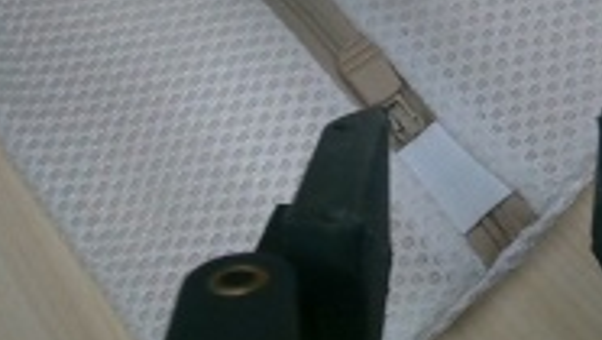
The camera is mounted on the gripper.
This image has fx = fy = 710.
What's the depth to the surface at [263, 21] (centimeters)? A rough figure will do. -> About 18 cm.
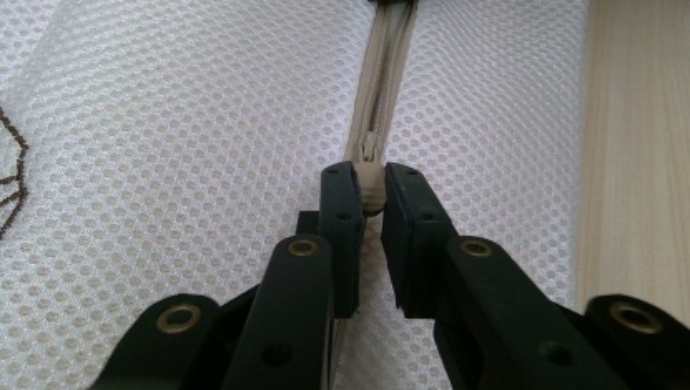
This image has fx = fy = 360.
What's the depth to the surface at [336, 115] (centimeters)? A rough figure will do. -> About 13 cm.
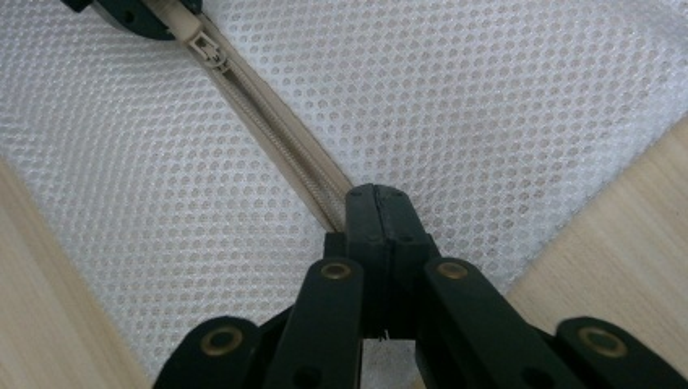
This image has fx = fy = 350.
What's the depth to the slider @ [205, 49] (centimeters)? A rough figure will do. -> About 12 cm.
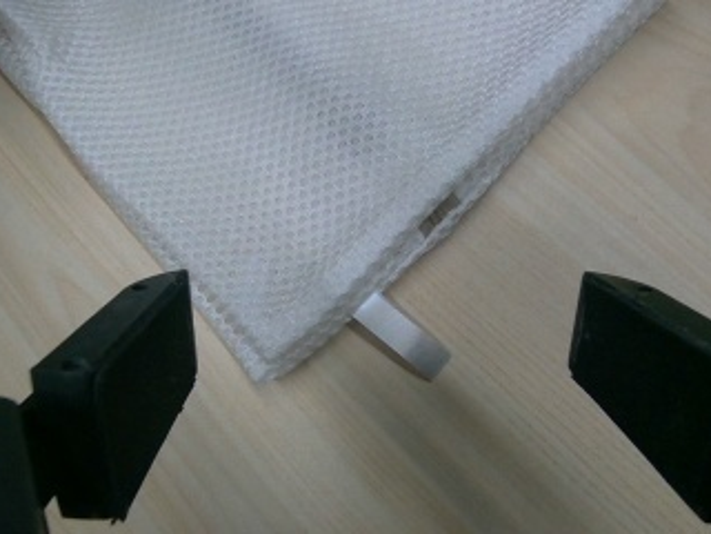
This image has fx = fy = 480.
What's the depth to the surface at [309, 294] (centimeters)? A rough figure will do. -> About 16 cm.
